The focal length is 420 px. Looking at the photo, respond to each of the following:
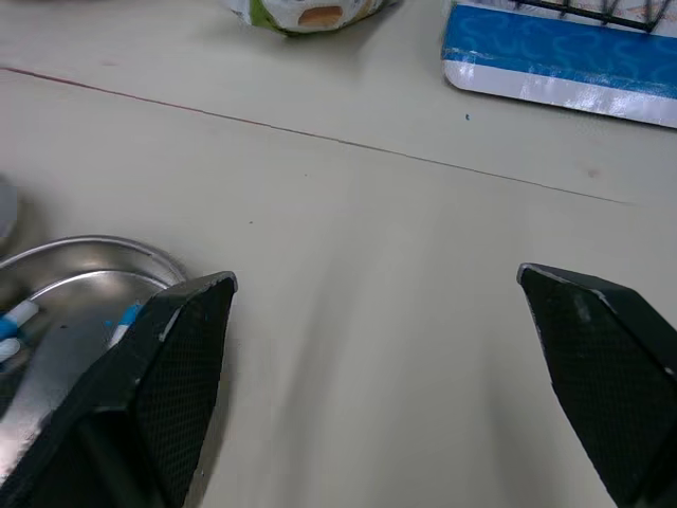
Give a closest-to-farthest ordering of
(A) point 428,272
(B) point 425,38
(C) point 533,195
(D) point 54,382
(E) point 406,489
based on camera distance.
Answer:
1. (E) point 406,489
2. (D) point 54,382
3. (A) point 428,272
4. (C) point 533,195
5. (B) point 425,38

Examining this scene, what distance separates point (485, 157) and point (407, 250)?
9.8cm

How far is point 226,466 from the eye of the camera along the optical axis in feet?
0.467

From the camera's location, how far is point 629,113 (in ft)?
0.941

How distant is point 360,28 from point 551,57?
164mm

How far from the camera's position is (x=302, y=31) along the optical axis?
32.2cm

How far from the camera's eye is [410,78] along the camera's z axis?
0.318m

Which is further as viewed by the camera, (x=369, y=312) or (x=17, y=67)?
(x=17, y=67)

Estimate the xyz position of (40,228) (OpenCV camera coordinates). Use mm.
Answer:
(-149, -13, 204)

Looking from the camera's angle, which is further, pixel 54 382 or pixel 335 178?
pixel 335 178

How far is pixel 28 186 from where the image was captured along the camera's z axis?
0.725ft

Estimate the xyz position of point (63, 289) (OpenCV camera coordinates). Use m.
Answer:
(-0.120, 0.016, 0.179)

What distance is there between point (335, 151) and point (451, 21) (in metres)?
0.146

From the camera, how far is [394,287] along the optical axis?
0.195m

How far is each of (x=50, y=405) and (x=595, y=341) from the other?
181mm

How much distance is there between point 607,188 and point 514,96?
0.096 meters

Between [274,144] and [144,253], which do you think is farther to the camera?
[274,144]

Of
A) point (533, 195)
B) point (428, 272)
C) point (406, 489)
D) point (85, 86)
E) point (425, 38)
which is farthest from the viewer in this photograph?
point (425, 38)

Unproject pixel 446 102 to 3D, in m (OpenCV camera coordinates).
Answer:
(0.079, -0.111, 0.301)

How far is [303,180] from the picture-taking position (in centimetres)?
24.0

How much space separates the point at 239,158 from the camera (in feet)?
0.820

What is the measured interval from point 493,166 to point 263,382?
0.622 feet

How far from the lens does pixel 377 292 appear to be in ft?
0.631
